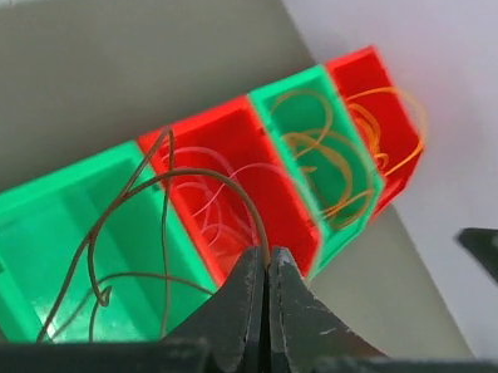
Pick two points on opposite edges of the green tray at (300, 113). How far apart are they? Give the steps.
Physical size ≈ 18.1 cm
Edges: (293, 76), (351, 239)
Size in the image = √((351 − 293)² + (239 − 76)²) = 173 px
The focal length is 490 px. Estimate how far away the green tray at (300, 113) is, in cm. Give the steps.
Distance from the camera = focal length × physical size ÷ size in the image = 490 × 18.1 ÷ 173 = 51.3 cm
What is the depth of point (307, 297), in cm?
10.2
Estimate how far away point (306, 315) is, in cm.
9.1
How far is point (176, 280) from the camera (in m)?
0.363
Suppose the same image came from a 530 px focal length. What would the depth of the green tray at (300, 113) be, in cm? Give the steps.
Distance from the camera = focal length × physical size ÷ size in the image = 530 × 18.1 ÷ 173 = 55.5 cm
